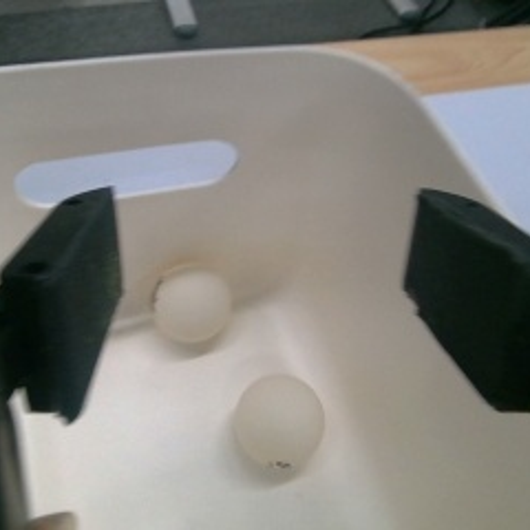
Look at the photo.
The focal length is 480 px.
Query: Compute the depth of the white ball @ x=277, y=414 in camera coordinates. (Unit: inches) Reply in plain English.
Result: The white ball @ x=277, y=414 sits 9 inches from the camera.
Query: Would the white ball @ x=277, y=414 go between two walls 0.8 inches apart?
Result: no
